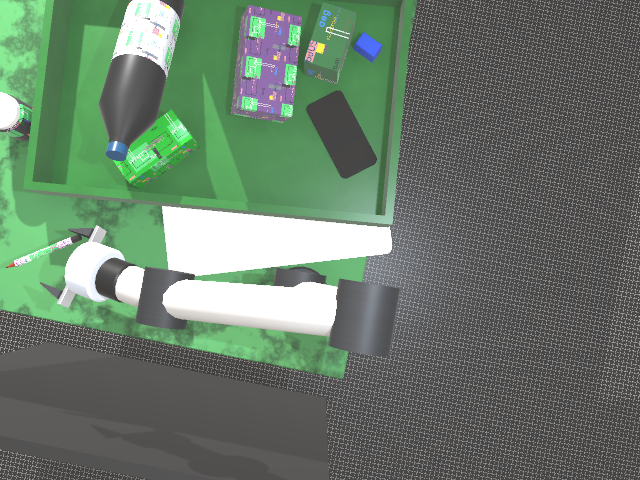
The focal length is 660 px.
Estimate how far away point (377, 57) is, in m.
1.153
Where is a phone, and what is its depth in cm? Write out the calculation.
Location: (341, 134)
Opposite edges: (322, 98), (360, 171)
Size in the image = √((360 - 322)² + (171 - 98)²) = 82 px
Actual size ≈ 14.2 cm
Distance from the camera = focal length · actual size / size in the image = 660 · 14.2 / 82 = 114.3 cm
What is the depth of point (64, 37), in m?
1.140
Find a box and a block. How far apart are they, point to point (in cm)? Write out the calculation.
Box: pixel (329, 43), depth ≈ 107.6 cm
Block: pixel (368, 47), depth ≈ 112.0 cm
Gap in the image plane ≈ 6.7 cm
Depth gap = 112.0 - 107.6 = 4.4 cm
Total distance = √(gap in the image plane² + depth gap²) = √(6.7² + 4.4²) = 8.0 cm
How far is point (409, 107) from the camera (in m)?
1.909
